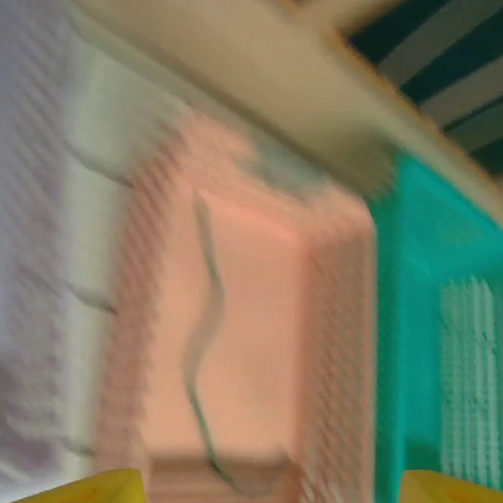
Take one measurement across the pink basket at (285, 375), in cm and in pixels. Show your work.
Real span ≈ 21.5 cm
Edges: (107, 354), (373, 357)
Span in pixels = √((373 − 107)² + (357 − 354)²) = 266 px
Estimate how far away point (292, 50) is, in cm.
42.8
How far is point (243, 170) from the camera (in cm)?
39.3
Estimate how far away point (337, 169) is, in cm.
58.7
